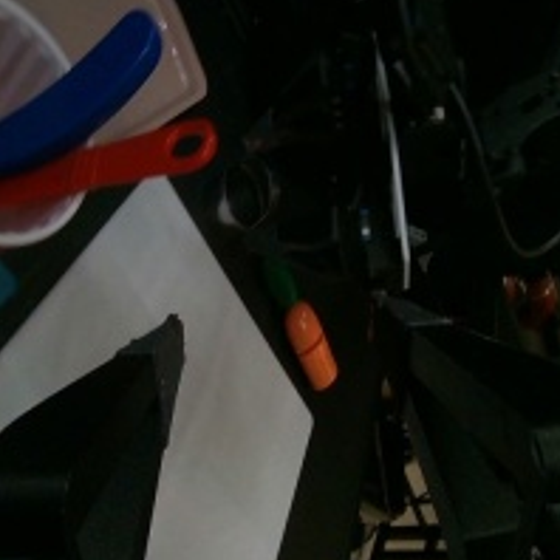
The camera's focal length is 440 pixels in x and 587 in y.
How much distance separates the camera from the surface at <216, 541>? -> I'd say 15 in.
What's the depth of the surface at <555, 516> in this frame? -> Maybe 3 in.
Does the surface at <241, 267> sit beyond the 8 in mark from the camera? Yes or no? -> yes
